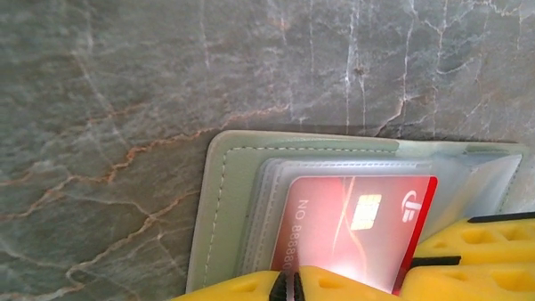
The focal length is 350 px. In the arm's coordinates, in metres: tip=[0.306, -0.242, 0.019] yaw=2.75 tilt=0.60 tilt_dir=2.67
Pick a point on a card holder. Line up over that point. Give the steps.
Card holder: at (227, 205)
Going straight down, the gripper lands at: (285, 281)
Offset right in the image: about -0.010 m
Offset up in the image: about 0.025 m
Image right, in the arm's axes = (cos(yaw), sin(yaw)) = (cos(2.75), sin(2.75)) = (-0.924, 0.382)
Image up, in the arm's axes = (-sin(yaw), cos(yaw)) = (-0.382, -0.924)
Move = offset right * image right + offset up * image up = -0.010 * (-0.924, 0.382) + 0.025 * (-0.382, -0.924) = (0.000, -0.027) m
Goal = tip + move = (0.306, -0.242) + (0.000, -0.027) = (0.306, -0.269) m
Distance to move = sqrt(0.000^2 + (-0.027)^2) = 0.027 m
Already lined up (within 0.02 m)? 0.027 >= 0.02, so no
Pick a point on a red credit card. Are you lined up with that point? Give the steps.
Red credit card: at (338, 231)
Going straight down, the gripper lands at: (285, 281)
Offset right in the image: about 0.016 m
Offset up in the image: about 0.010 m
Image right, in the arm's axes = (cos(yaw), sin(yaw)) = (cos(2.75), sin(2.75)) = (-0.924, 0.382)
Image up, in the arm's axes = (-sin(yaw), cos(yaw)) = (-0.382, -0.924)
Move = offset right * image right + offset up * image up = 0.016 * (-0.924, 0.382) + 0.010 * (-0.382, -0.924) = (-0.019, -0.003) m
Goal = tip + move = (0.306, -0.242) + (-0.019, -0.003) = (0.287, -0.245) m
Distance to move = sqrt((-0.019)^2 + (-0.003)^2) = 0.019 m
Lined up (within 0.02 m)? 0.019 < 0.02, so yes
